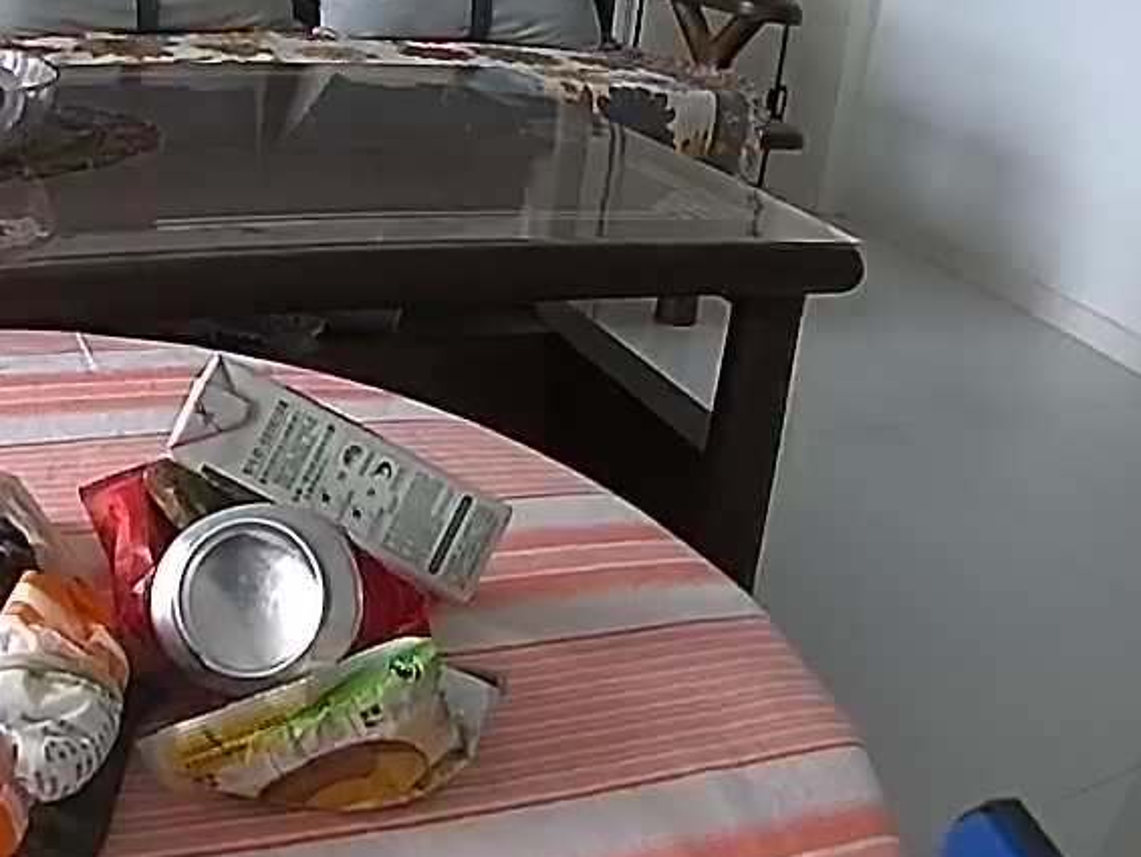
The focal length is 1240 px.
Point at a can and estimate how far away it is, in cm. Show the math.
Position in the image: (252, 597)
Endpoints: (157, 631), (356, 559)
Apparent size = √((356 - 157)² + (631 - 559)²) = 212 px
True size ≈ 6.6 cm
Depth = focal length · true size / apparent size = 1240 · 6.6 / 212 = 38.6 cm
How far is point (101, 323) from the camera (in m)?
0.715
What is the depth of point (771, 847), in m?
0.367
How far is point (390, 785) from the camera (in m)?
0.360
